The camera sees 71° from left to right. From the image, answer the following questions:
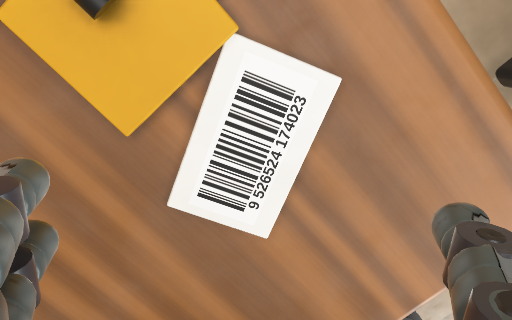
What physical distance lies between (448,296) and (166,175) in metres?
1.266

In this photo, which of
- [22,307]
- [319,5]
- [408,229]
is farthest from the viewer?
[408,229]

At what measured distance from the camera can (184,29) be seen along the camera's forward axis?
0.723 ft

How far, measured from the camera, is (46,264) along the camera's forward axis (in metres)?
0.116

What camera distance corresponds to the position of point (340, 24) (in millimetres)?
227

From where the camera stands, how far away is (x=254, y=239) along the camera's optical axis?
0.277 meters

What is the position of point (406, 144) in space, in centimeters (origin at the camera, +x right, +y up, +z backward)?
(10.7, 1.1, -25.6)

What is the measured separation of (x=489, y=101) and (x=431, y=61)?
2.06 inches

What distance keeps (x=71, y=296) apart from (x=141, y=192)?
111 mm

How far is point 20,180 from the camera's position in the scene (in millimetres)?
104

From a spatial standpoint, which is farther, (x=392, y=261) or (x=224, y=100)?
(x=392, y=261)

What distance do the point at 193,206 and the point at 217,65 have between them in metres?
0.102

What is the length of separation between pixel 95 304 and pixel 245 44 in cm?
23.6

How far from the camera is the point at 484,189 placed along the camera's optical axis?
0.885 feet

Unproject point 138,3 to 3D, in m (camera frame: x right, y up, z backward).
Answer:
(-0.070, 0.093, -0.215)

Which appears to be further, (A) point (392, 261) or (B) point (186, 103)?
(A) point (392, 261)

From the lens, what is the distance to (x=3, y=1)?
216mm

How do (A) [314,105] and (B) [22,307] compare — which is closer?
(B) [22,307]

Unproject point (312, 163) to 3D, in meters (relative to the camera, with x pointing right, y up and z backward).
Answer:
(0.041, -0.003, -0.258)

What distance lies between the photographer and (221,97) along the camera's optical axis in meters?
0.237

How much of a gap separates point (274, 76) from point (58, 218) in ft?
0.617

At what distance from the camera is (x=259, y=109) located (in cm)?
24.0

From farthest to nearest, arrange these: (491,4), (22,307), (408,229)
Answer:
(491,4), (408,229), (22,307)
